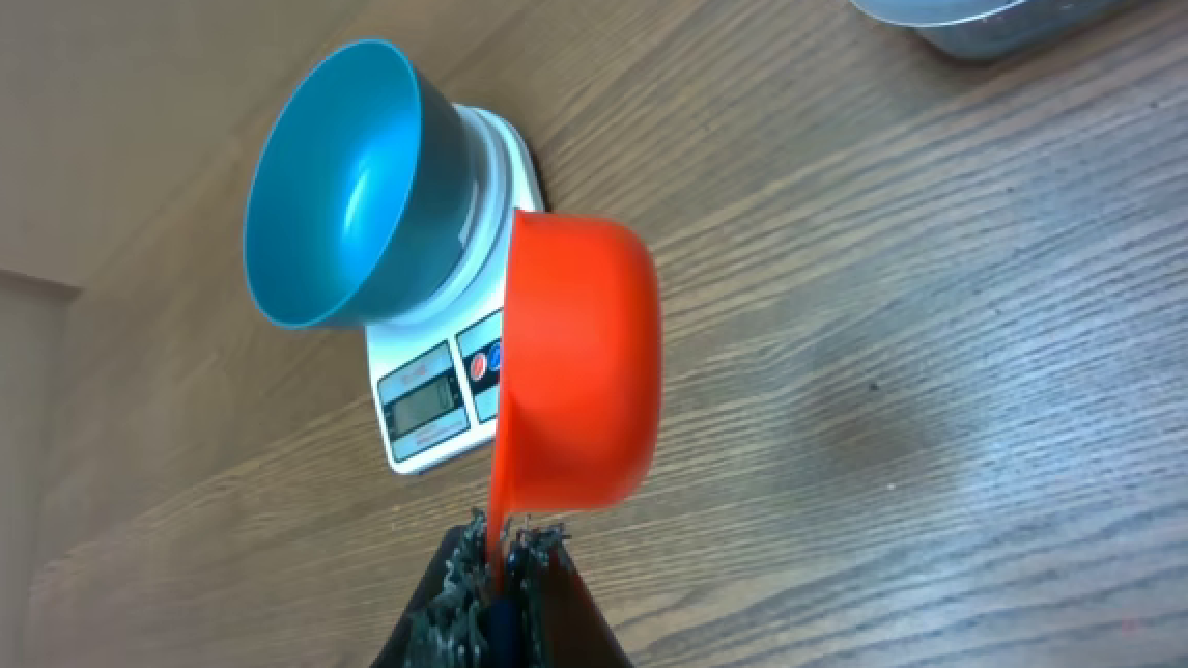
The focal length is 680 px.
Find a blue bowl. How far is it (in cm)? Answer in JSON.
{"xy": [361, 191], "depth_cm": 45.3}
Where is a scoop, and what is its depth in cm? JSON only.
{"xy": [581, 391], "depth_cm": 9.5}
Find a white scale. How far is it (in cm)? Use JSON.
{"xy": [434, 349], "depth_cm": 40.6}
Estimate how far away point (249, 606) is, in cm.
51.1
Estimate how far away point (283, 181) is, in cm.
43.4
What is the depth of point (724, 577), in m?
0.288
